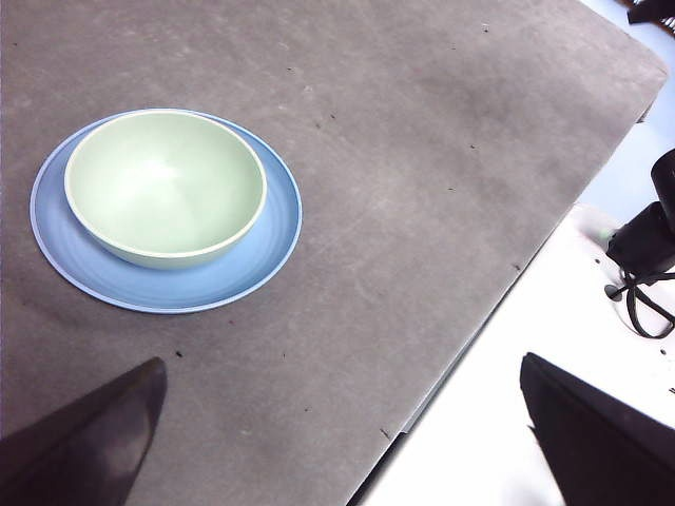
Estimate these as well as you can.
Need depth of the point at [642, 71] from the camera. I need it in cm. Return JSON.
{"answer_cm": 76.8}
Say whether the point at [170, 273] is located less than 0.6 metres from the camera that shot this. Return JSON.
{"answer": true}
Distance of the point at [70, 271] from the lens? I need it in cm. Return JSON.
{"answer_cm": 33.8}
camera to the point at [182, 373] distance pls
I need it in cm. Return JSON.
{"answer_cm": 33.5}
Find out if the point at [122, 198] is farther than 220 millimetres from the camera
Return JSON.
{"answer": true}
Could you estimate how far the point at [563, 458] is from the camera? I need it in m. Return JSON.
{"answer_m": 0.101}
